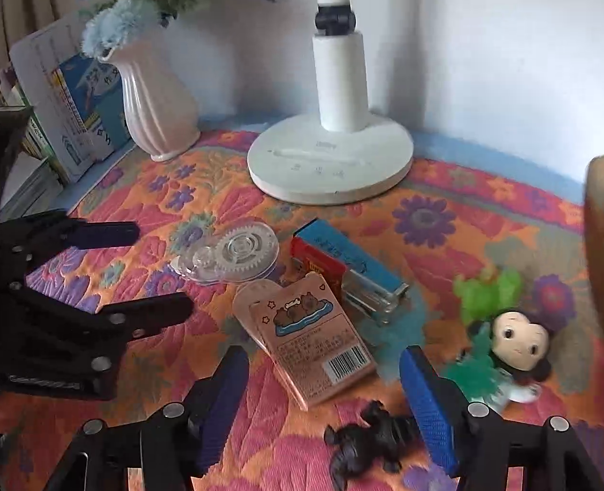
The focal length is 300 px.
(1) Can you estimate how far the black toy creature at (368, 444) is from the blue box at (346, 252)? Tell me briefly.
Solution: About 10.2 cm, straight-line.
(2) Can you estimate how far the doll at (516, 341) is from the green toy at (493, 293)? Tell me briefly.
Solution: About 3.7 cm, straight-line.
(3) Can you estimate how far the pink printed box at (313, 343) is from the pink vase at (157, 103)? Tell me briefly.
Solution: About 29.0 cm, straight-line.
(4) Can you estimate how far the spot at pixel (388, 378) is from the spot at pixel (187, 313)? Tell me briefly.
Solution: About 11.0 cm, straight-line.
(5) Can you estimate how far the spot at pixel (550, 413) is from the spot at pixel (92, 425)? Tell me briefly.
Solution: About 19.8 cm, straight-line.
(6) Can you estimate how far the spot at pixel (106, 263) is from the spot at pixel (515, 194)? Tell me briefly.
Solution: About 36.2 cm, straight-line.
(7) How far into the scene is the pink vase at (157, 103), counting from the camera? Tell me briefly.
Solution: 26.4 cm.
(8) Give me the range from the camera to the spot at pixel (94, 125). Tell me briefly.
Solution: Close to 37.3 cm.
